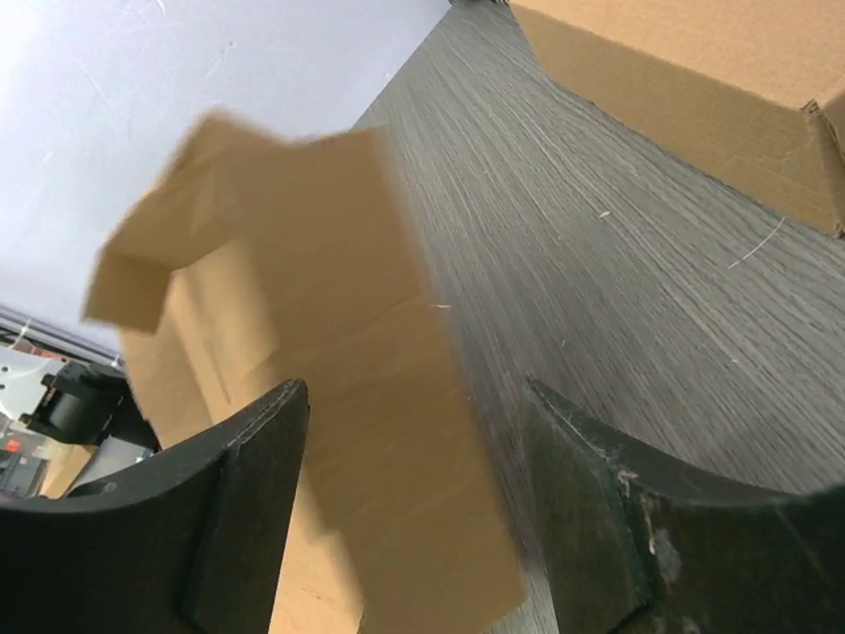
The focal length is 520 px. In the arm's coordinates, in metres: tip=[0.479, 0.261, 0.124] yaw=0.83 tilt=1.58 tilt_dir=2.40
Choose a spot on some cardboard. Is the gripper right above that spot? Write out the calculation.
Cardboard: pixel (732, 82)
Where the gripper would land: (464, 419)
Gap right in the picture: about 0.112 m
Gap up in the picture: about 0.091 m
Picture right, in the arm's axes = (cos(yaw), sin(yaw)) = (cos(0.83), sin(0.83)) = (0.675, 0.738)
Picture up, in the arm's axes = (-sin(yaw), cos(yaw)) = (-0.738, 0.675)
Move = gap right * picture right + gap up * picture up = 0.112 * (0.675, 0.738) + 0.091 * (-0.738, 0.675) = (0.008, 0.144) m
Target = tip + move = (0.479, 0.261) + (0.008, 0.144) = (0.487, 0.405) m
Length of the move = sqrt(0.008^2 + 0.144^2) = 0.144 m
Lined up (within 0.02 m)? 0.144 >= 0.02, so no
